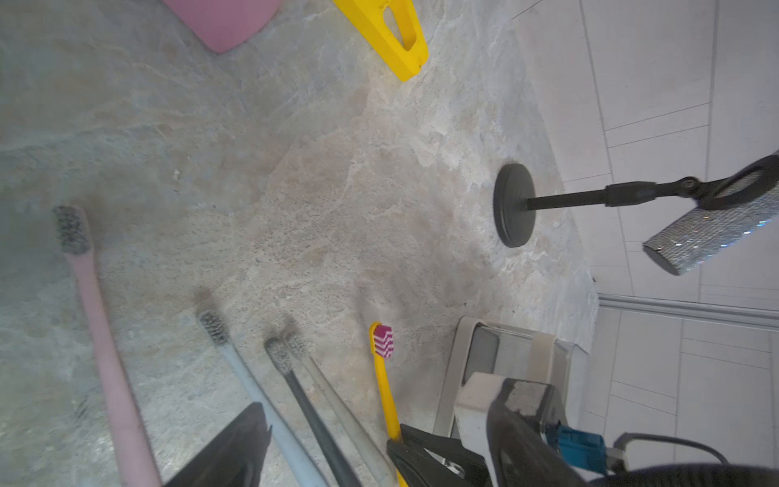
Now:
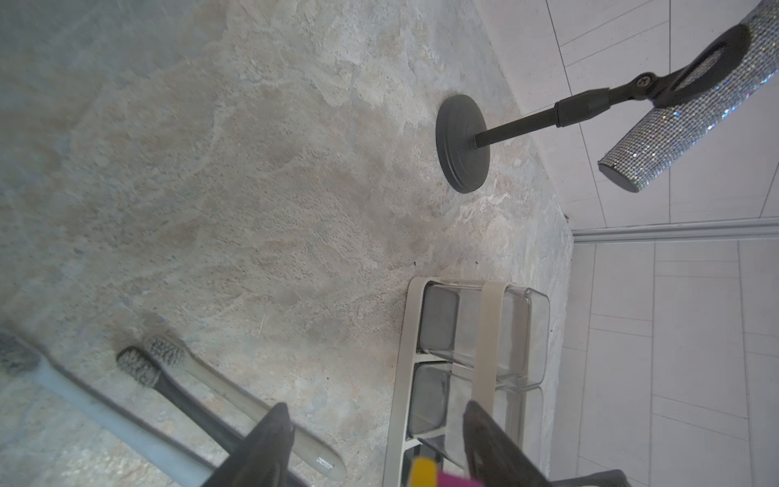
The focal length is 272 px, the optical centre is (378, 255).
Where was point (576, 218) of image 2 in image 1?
[603, 282]
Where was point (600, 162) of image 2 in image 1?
[645, 244]
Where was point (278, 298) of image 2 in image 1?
[366, 317]
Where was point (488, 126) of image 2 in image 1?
[537, 192]
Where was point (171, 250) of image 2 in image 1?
[308, 267]
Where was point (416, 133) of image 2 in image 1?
[479, 192]
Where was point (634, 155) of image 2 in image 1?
[678, 244]
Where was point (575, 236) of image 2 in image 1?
[600, 300]
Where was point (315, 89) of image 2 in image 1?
[413, 153]
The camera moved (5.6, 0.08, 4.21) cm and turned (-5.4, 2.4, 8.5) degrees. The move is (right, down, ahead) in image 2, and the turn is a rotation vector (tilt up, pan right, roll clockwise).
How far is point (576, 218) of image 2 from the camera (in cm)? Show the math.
In image 1: (603, 282)
Lens distortion: small
With the camera's turn undone = (603, 282) rotated by (5.4, -2.4, -8.5) degrees = (584, 224)
Shift in x = 584 - 576 = 8 px, too small to triangulate
Estimated depth ≈ 75.0 cm
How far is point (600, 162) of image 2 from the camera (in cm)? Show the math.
In image 1: (645, 244)
Lens distortion: small
With the camera's turn undone = (645, 244) rotated by (5.4, -2.4, -8.5) degrees = (621, 181)
Shift in x = 621 - 600 = 21 px
Pixels from centre = 621 - 378 = 243 px
Depth = (focal length · move right - pixels from centre · move ahead) / shift = (272 · 5.6 - 243 · 4.21) / 21 = (1523.2 - 1023.03) / 21 = 500.17 / 21 = 23.8 cm
